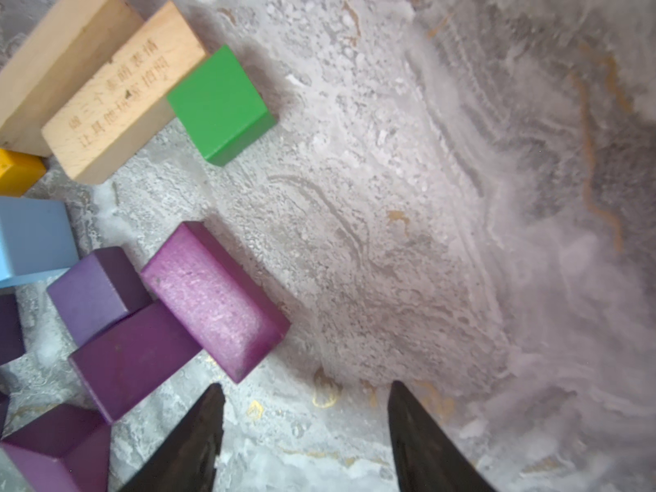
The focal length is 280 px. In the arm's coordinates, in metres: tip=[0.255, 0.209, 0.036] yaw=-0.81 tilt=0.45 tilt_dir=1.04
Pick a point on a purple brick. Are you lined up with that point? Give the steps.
Purple brick: at (215, 294)
Where the gripper would land: (310, 364)
Offset right in the picture ≈ -0.037 m
Offset up in the picture ≈ 0.030 m
Picture right, in the arm's axes = (cos(yaw), sin(yaw)) = (cos(-0.81), sin(-0.81)) = (0.689, -0.724)
Picture up, in the arm's axes = (-sin(yaw), cos(yaw)) = (0.724, 0.689)
Move = offset right * picture right + offset up * picture up = -0.037 * (0.689, -0.724) + 0.030 * (0.724, 0.689) = (-0.004, 0.047) m
Target = tip + move = (0.255, 0.209) + (-0.004, 0.047) = (0.251, 0.256) m
Length of the move = sqrt((-0.004)^2 + 0.047^2) = 0.047 m
Lined up (within 0.02 m)? 0.047 >= 0.02, so no
